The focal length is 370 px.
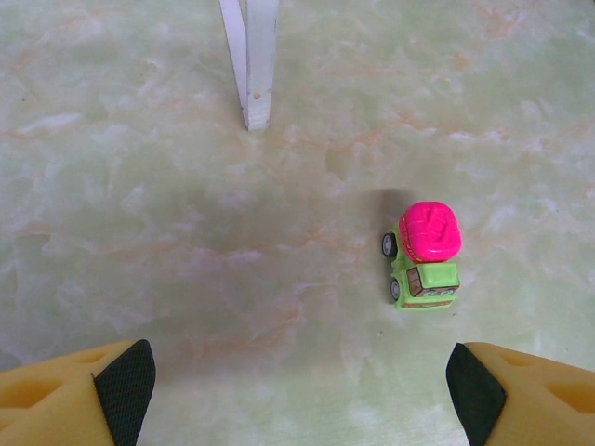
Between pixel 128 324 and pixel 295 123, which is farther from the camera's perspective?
pixel 295 123

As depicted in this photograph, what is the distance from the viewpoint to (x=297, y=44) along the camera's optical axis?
22.7 cm

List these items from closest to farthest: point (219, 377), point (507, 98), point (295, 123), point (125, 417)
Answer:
1. point (125, 417)
2. point (219, 377)
3. point (295, 123)
4. point (507, 98)

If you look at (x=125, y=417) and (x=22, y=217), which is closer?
(x=125, y=417)

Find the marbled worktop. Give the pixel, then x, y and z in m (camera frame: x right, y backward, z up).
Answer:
[186, 204], at (-0.058, -0.190, 0.009)

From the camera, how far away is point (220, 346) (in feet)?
0.571

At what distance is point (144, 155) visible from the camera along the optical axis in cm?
19.3

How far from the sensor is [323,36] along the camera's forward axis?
23.1 cm

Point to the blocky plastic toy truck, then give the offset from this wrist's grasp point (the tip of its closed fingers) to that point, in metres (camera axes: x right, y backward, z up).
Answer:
[426,255], offset (0.058, -0.073, 0.014)

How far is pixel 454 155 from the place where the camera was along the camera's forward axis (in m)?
0.222

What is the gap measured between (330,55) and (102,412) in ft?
0.722

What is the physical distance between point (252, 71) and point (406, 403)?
0.567 feet

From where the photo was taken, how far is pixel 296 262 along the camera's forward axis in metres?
0.190

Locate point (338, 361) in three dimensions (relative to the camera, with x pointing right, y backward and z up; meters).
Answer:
(0.020, -0.180, -0.069)

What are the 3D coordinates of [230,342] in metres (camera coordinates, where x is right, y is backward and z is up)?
(-0.032, -0.175, -0.058)

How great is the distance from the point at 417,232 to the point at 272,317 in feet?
0.266

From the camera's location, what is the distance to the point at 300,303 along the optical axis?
18.5cm

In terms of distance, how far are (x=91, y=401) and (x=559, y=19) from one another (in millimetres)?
357

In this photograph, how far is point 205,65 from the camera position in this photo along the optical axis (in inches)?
8.40
